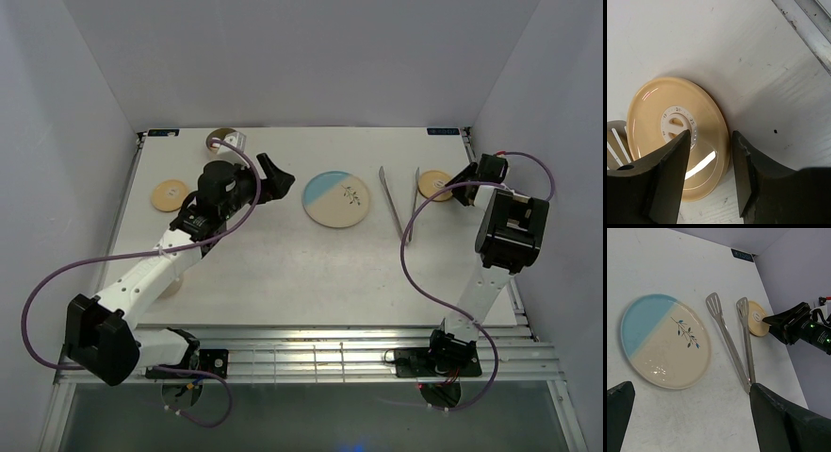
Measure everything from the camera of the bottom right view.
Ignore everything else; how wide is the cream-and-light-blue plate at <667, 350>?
20.3 centimetres.
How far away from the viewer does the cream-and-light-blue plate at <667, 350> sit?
44.2 centimetres.
